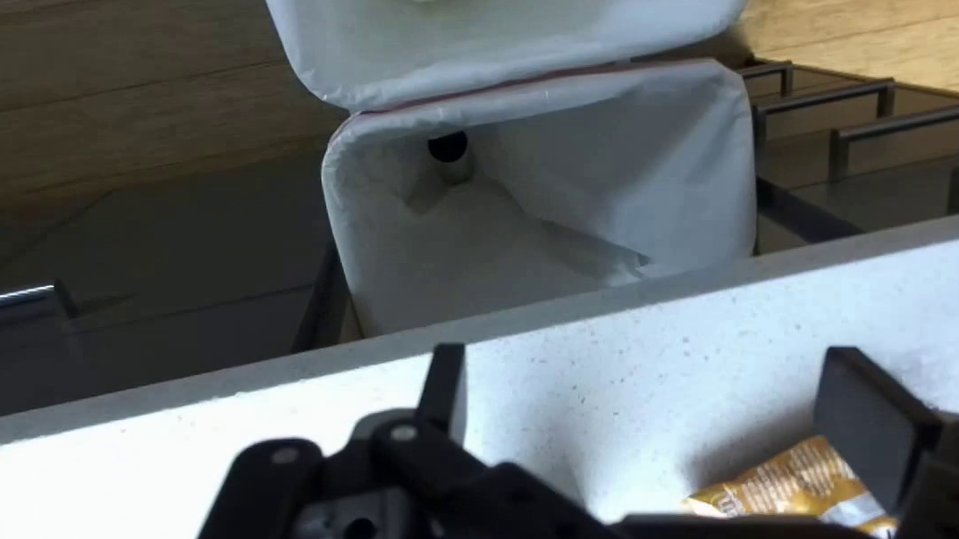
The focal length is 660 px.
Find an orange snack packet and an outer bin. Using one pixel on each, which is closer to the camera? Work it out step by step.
Orange snack packet: at (790, 476), depth ≈ 42.8 cm
Outer bin: at (513, 39), depth ≈ 53.3 cm
Depths: 42.8 < 53.3
Closer: orange snack packet
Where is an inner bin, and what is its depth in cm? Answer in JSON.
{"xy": [637, 155], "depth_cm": 61.5}
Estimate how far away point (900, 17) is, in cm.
127.3
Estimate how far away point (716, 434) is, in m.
0.443
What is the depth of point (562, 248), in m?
0.779
